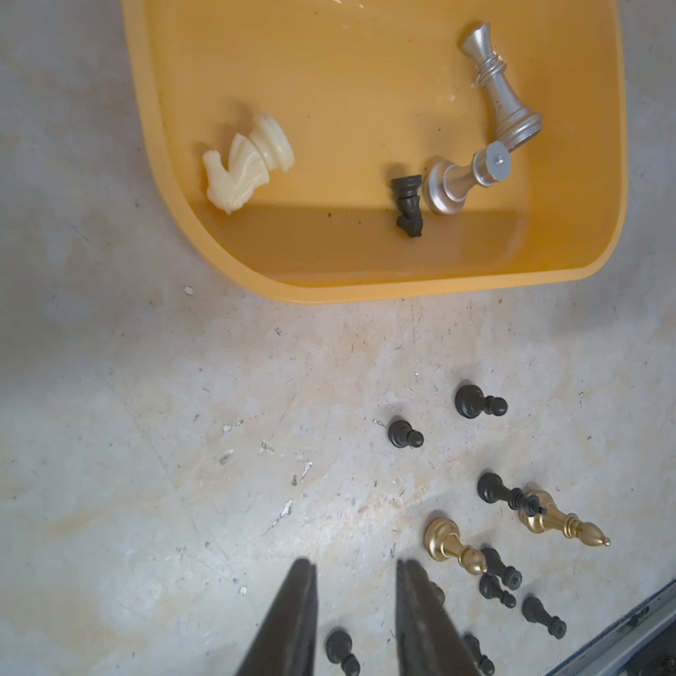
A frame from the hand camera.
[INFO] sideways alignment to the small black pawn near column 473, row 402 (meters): right: 0.083
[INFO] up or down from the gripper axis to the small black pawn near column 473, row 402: down
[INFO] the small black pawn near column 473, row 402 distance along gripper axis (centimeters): 13.9
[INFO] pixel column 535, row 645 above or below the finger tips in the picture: below
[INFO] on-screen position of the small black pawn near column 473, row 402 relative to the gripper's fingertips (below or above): above
